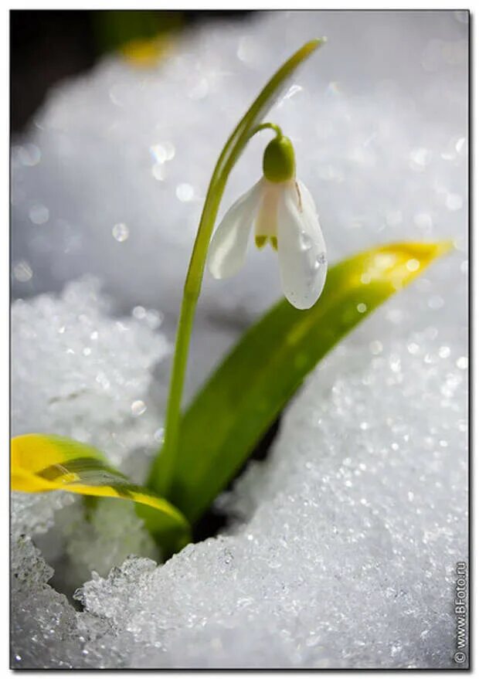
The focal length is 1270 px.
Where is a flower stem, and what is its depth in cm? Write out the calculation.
Location: (199, 261)
Edge pixels: (150, 487), (304, 45)
Size in the image = sqrt((304 - 150)**2 + (487 - 45)**2) = 468 px
True size ~ 7.3 cm
Distance = focal length * true size / size in the image = 1270 * 7.3 / 468 = 19.8 cm
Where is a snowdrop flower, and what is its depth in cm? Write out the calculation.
Location: (276, 228)
Edge pixels: (276, 132), (293, 305)
Size in the image = sqrt((293 - 276)**2 + (305 - 132)**2) = 174 px
True size ~ 2.6 cm
Distance = focal length * true size / size in the image = 1270 * 2.6 / 174 = 19.0 cm
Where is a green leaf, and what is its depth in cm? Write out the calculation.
Location: (279, 370)
Edge pixels: (154, 486), (402, 242)
Size in the image = sqrt((402 - 154)**2 + (486 - 242)**2) = 348 px
True size ~ 6.2 cm
Distance = focal length * true size / size in the image = 1270 * 6.2 / 348 = 22.6 cm
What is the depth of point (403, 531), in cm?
21.5
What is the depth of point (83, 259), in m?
0.273
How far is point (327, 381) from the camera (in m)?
0.243
